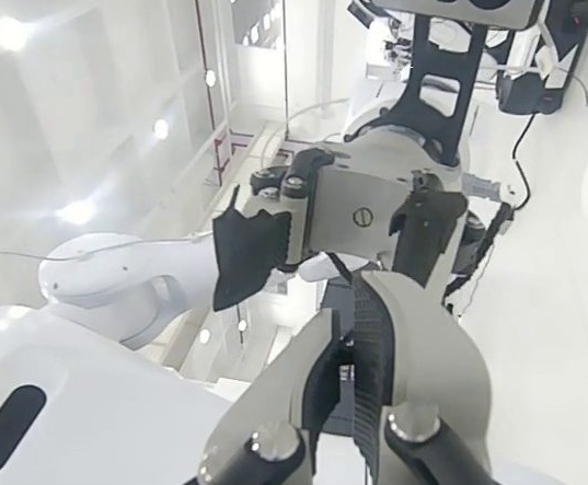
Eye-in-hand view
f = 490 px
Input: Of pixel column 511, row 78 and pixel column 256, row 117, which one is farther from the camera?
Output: pixel column 256, row 117
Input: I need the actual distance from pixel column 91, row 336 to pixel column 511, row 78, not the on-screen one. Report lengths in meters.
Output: 3.04
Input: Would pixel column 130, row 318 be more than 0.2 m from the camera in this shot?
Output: yes
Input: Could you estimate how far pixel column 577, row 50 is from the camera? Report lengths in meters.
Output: 2.77
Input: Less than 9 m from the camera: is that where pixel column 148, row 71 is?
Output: yes
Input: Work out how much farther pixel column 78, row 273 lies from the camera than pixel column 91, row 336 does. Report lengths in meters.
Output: 0.08
